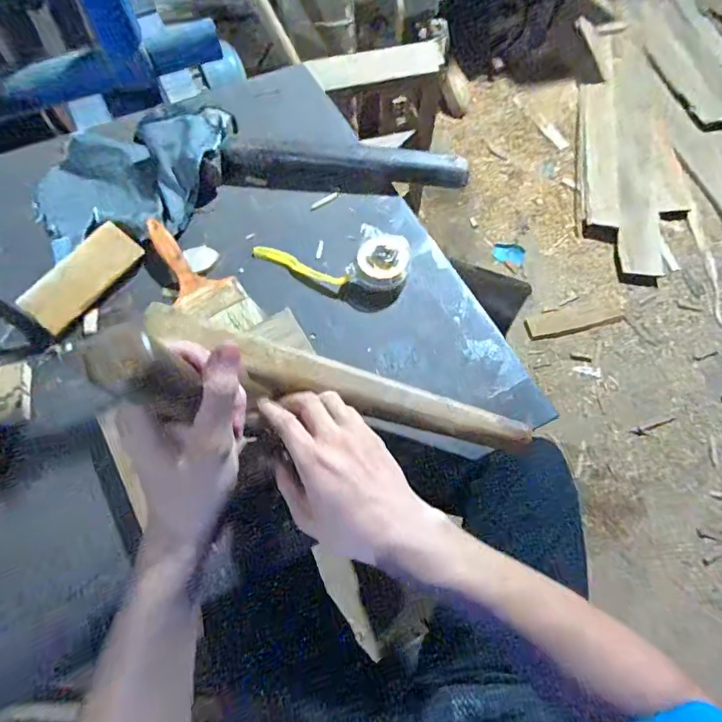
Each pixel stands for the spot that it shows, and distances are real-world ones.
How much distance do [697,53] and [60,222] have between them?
2332mm

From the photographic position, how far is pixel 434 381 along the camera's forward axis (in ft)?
1.54

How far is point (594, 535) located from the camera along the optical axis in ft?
3.55

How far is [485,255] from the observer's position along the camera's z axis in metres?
1.49

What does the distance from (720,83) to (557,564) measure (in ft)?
7.06

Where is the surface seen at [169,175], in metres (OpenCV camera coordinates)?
(-0.231, -0.224, 0.555)

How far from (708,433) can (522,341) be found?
1.706 ft

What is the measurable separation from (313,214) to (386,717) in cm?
50.9

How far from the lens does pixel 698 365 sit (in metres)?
1.31

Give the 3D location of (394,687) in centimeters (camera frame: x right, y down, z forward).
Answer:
(2.7, 25.9, 36.6)

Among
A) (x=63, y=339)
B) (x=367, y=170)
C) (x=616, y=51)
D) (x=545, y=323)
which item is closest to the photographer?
(x=63, y=339)

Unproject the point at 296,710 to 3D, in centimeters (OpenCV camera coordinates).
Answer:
(-4.9, 26.9, 35.4)

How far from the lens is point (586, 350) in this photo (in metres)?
1.33

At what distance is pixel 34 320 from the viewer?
1.515ft

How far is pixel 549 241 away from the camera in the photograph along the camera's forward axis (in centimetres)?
149.5

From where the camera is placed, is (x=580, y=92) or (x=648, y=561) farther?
(x=580, y=92)

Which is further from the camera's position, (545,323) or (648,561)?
(545,323)

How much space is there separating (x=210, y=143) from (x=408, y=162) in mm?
241

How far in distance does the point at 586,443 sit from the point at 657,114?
125.8 cm

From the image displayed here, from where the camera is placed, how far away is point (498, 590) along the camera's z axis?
0.34 m

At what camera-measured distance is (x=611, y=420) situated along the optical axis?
1.23m

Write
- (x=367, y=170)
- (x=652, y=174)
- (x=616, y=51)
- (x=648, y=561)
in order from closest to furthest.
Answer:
(x=367, y=170)
(x=648, y=561)
(x=652, y=174)
(x=616, y=51)

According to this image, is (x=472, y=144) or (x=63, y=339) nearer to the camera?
(x=63, y=339)
